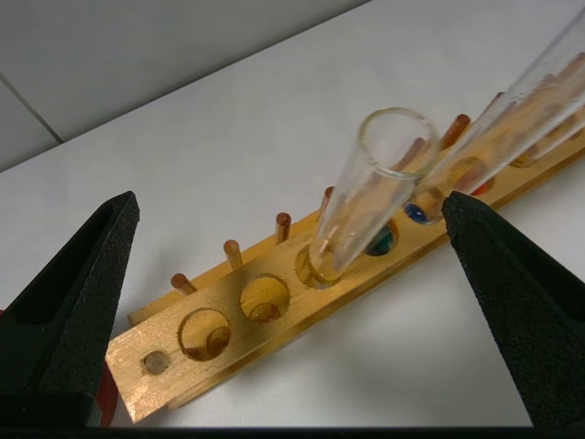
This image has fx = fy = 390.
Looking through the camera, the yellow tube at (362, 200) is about 10.3 cm away.
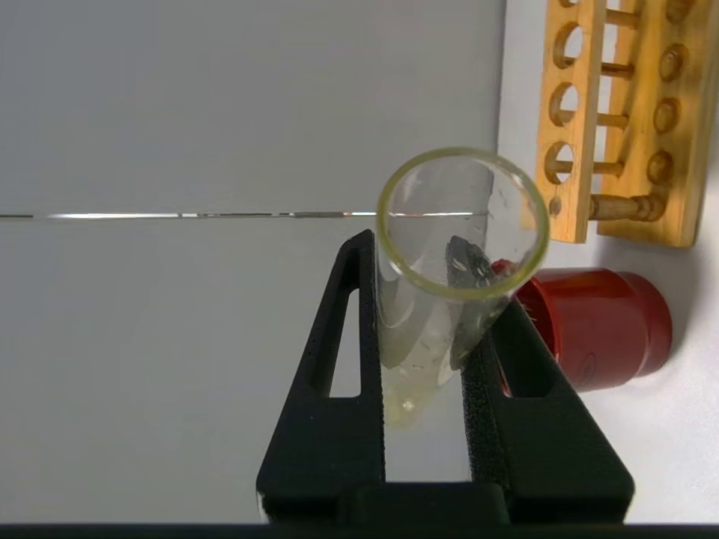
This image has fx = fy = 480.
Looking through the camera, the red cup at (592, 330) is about 26.7 cm away.
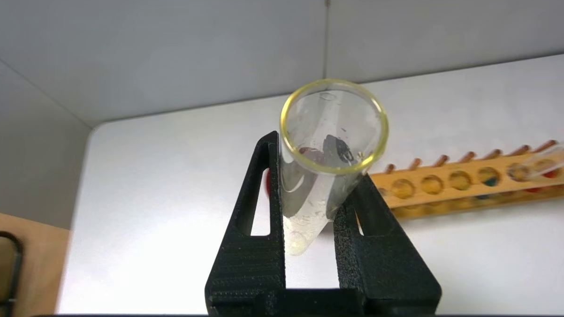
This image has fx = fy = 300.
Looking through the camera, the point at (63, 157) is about 59.7 cm away.
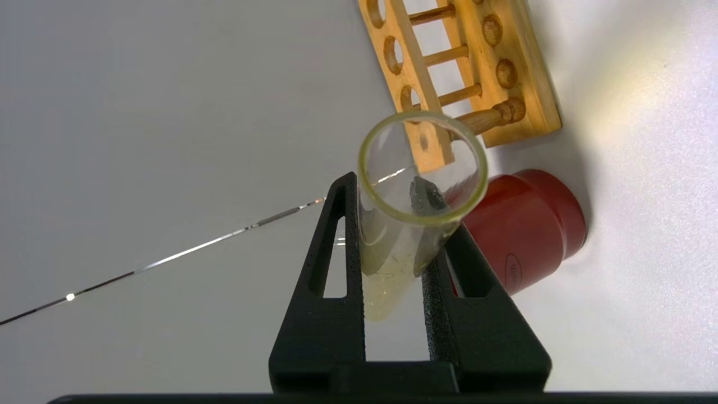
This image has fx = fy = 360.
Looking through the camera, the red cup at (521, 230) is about 22.0 cm away.
